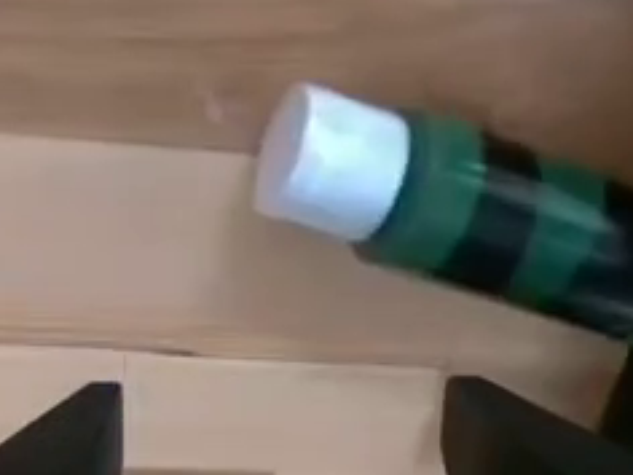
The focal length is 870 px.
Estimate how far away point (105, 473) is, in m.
0.093
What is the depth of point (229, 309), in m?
0.216
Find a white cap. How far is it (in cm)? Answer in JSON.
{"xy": [333, 165], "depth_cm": 17.2}
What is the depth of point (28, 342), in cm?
21.4
